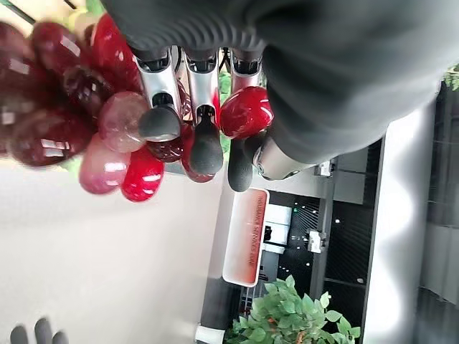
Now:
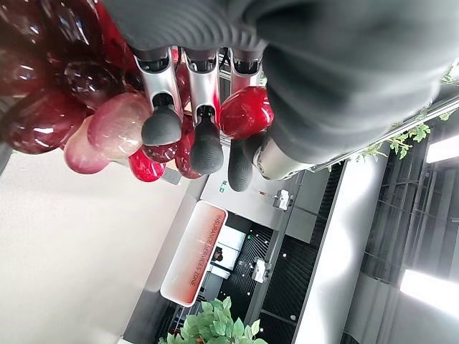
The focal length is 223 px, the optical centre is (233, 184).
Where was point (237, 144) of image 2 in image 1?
on the gripper
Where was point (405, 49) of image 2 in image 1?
on the gripper
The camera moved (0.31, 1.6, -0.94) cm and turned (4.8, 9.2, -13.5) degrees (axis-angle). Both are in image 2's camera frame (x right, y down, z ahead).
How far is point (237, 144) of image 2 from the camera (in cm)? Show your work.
In image 1: it moves with the camera, so can't triangulate
Depth by eye ≈ 13.0 cm
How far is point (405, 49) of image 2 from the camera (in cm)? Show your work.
In image 1: it moves with the camera, so can't triangulate
Depth by eye ≈ 4.3 cm
